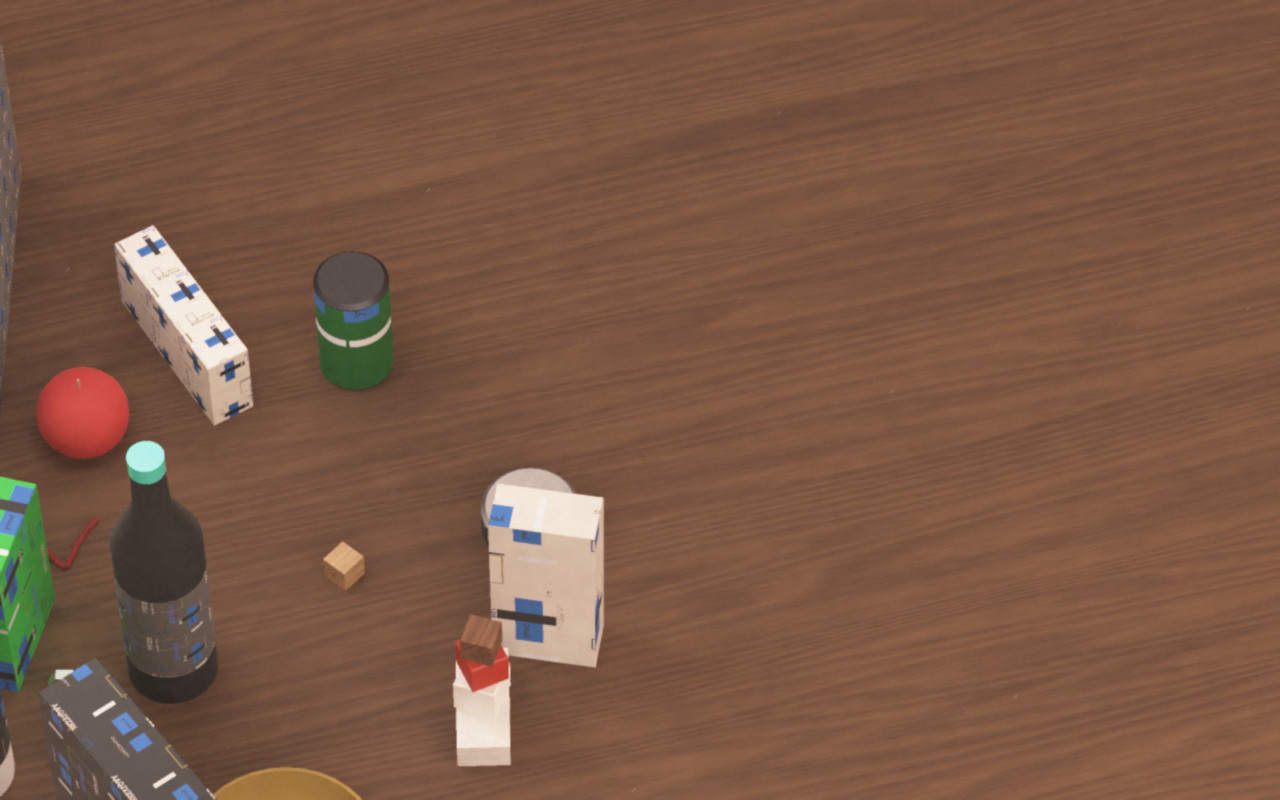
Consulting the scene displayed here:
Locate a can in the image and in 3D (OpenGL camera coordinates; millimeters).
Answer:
(353, 320), at (-248, 69, -4080)

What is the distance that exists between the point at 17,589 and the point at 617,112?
795mm

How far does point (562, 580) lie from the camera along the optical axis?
3.893 m

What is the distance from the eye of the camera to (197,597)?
3867mm

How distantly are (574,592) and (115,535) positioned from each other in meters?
0.383

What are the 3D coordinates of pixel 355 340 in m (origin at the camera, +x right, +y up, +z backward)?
(-0.248, 0.052, -4.102)

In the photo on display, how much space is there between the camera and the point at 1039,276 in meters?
4.246

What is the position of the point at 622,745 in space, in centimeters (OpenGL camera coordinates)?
(-1.5, -28.9, -394.3)

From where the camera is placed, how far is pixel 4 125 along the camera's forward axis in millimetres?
4188

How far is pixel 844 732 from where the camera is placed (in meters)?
3.952

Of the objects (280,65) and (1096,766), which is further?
(280,65)

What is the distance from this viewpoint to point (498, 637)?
386.7 centimetres

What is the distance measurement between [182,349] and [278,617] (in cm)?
26.6

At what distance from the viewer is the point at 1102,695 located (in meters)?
3.976

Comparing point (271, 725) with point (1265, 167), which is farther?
point (1265, 167)

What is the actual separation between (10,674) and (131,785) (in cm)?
41.7

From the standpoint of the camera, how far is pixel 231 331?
4098 mm
